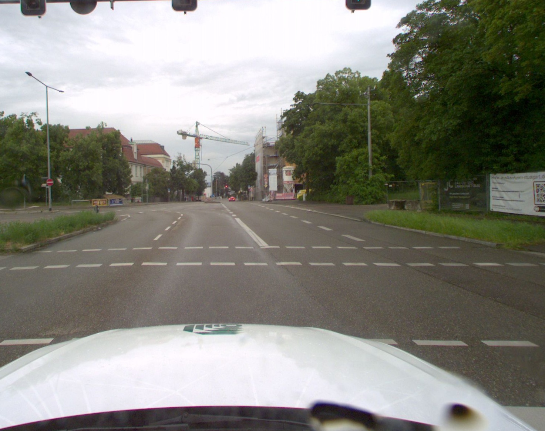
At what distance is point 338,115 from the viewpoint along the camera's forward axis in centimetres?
3928

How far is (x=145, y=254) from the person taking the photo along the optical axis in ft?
27.5

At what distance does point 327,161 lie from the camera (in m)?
39.9

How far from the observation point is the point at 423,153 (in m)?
22.5

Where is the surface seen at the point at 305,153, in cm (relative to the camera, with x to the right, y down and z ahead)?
(318, -652, 3922)

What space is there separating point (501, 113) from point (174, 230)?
14.5 metres

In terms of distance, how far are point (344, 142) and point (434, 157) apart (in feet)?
61.2

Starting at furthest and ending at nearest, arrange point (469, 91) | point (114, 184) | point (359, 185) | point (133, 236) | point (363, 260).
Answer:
point (114, 184) > point (359, 185) > point (469, 91) > point (133, 236) > point (363, 260)

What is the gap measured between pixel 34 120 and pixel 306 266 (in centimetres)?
5452

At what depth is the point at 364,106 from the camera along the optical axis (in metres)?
39.8

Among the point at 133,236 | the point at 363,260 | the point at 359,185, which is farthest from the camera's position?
the point at 359,185

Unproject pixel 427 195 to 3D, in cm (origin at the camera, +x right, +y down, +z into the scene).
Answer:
(1006, -142, 2630)

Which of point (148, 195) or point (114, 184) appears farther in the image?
point (148, 195)

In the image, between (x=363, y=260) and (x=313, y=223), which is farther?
(x=313, y=223)

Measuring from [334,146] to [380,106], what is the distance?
239 inches

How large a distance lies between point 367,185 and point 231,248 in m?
27.8

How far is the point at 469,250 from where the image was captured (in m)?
10.1

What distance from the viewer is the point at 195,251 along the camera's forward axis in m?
8.84

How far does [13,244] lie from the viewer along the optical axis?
878 cm

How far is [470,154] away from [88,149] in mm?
44142

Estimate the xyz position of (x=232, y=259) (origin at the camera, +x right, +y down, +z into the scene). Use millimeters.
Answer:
(-939, 952, 7996)

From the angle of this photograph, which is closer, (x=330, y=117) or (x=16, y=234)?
(x=16, y=234)

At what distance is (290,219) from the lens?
759 inches
